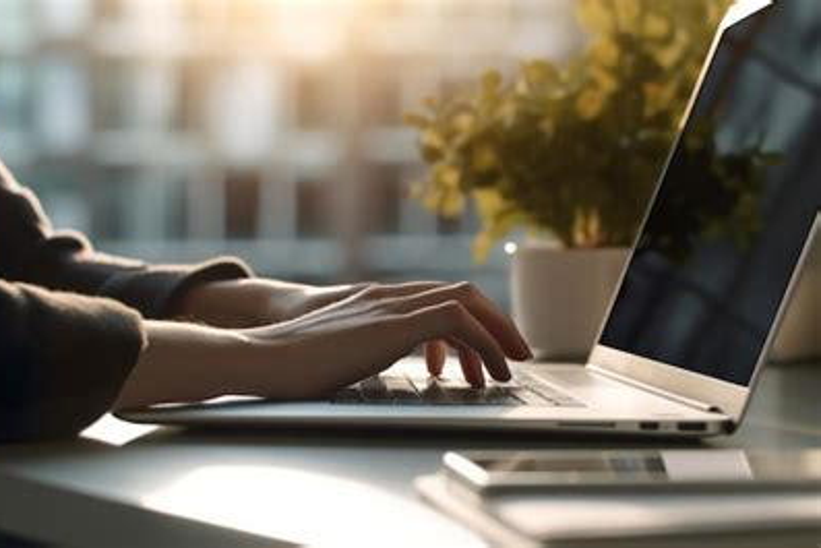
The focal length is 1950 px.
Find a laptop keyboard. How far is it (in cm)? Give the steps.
Location: (451, 391)
Opposite edges: (336, 393), (582, 404)
Size in the image = √((582 - 336)² + (404 - 393)²) = 246 px
Real size ≈ 18.8 cm
Depth = focal length · real size / size in the image = 1950 · 18.8 / 246 = 149.0 cm
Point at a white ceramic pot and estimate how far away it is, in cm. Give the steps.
Location: (563, 296)
Opposite edges: (534, 352), (592, 249)
Size in the image = √((592 - 534)² + (352 - 249)²) = 118 px
Real size ≈ 12.9 cm
Depth = focal length · real size / size in the image = 1950 · 12.9 / 118 = 213.2 cm
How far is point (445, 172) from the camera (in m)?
2.219
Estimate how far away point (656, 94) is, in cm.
215.0
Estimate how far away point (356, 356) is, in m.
1.415
